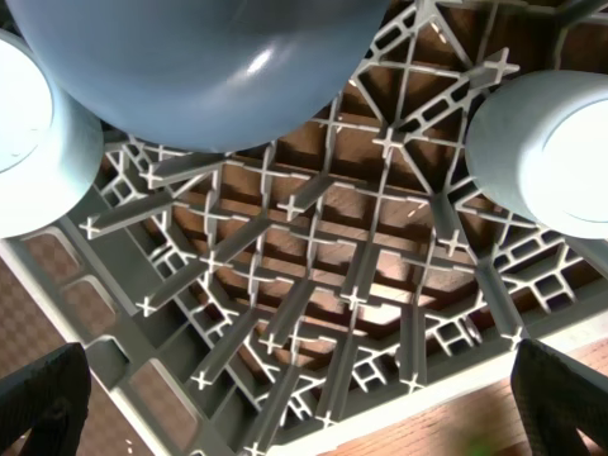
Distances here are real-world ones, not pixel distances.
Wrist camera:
**How distant is the spot at pixel (25, 212) from the spot at pixel (500, 215)? Answer in a sentence.**
The vector from the spot at pixel (500, 215) to the spot at pixel (25, 212) has a length of 27.0 centimetres.

**The spot at pixel (122, 232) is how far from the camera? Answer in a sentence.**
In camera coordinates, the spot at pixel (122, 232) has a depth of 30.8 centimetres.

**Distance of the spot at pixel (500, 215) from the lens? Answer in a sentence.**
Seen from the camera, the spot at pixel (500, 215) lies at a depth of 24.0 centimetres.

**Say whether the spot at pixel (207, 310) is located less than 20 centimetres from the camera that shot this. Answer yes or no.**
No

**Compute the depth of the spot at pixel (528, 38) in camera coordinates. Answer in a sentence.**
In this image, the depth of the spot at pixel (528, 38) is roughly 22.4 centimetres.

**Hey, which is nearer the camera, the spot at pixel (25, 212) or the spot at pixel (176, 100)? Answer in a sentence.**
Of the spot at pixel (25, 212) and the spot at pixel (176, 100), the camera is closer to the spot at pixel (176, 100).

